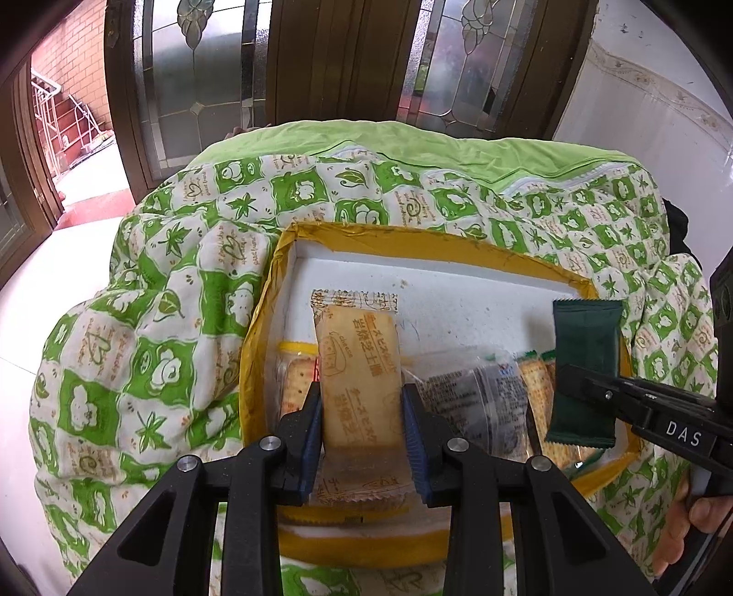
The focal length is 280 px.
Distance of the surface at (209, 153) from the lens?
~337 millimeters
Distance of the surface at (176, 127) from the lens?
~664 millimeters
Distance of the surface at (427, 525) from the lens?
~122 millimeters
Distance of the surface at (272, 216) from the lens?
~214 millimeters
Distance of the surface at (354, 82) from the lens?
~632 millimeters
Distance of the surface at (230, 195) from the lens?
~214 millimeters
